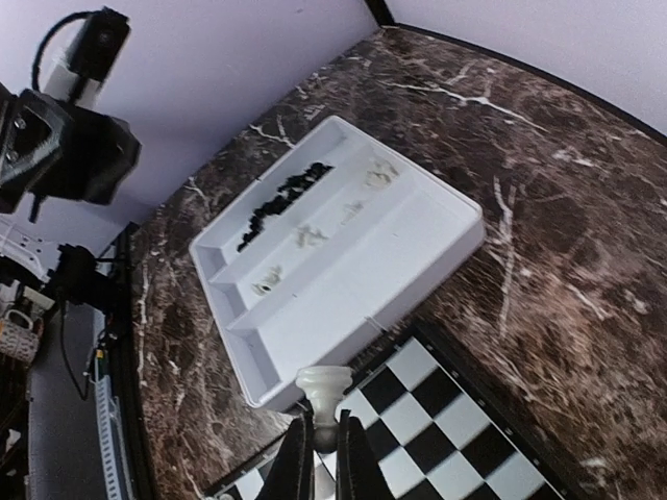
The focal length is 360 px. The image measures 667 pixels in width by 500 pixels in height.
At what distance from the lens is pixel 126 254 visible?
0.67 metres

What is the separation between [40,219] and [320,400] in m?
0.83

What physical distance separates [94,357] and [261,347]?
408 millimetres

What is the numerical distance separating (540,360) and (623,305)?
0.284ft

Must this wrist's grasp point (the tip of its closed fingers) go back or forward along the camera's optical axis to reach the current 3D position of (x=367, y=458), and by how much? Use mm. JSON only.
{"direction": "back", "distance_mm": 23}

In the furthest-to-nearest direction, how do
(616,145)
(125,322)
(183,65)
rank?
(183,65) → (125,322) → (616,145)

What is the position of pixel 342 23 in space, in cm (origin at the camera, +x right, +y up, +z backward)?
(3.8, 47.5, -64.3)

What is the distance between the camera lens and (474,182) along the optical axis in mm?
350

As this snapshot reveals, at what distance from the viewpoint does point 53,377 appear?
1.984 ft

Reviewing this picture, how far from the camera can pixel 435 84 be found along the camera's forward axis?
1.500 ft

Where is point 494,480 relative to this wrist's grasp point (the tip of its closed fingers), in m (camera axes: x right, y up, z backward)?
(0.120, -0.111, -0.104)

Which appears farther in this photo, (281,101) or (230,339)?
(281,101)

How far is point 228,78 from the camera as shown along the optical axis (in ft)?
2.06

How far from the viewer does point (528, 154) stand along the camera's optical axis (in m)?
0.33

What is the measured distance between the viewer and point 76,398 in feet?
1.71

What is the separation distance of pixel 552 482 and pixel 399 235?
267 millimetres

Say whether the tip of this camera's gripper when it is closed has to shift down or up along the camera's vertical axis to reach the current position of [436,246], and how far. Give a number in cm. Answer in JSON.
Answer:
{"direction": "up", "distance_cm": 5.6}

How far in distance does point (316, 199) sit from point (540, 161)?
262 mm

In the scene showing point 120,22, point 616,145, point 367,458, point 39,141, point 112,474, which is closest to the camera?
point 367,458

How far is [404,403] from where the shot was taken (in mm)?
262

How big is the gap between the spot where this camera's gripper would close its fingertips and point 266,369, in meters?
0.28

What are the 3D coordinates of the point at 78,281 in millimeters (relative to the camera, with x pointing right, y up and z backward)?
(-402, -51, -489)

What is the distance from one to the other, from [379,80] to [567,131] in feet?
1.02

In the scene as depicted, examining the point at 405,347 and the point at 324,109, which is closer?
the point at 405,347

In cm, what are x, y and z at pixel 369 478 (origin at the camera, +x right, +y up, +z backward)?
(0.9, -4.7, -6.3)

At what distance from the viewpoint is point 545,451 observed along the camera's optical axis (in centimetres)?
19.0

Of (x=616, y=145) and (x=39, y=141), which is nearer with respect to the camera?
(x=39, y=141)
